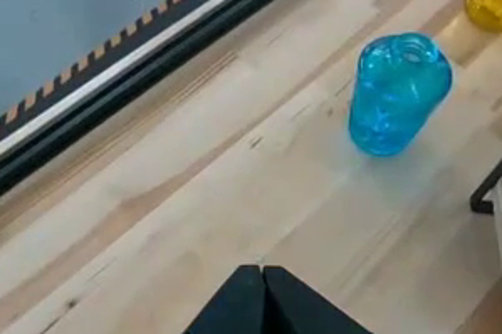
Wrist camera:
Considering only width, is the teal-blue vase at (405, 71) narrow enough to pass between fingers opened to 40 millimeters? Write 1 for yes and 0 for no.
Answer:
0
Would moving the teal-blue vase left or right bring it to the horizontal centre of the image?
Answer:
left
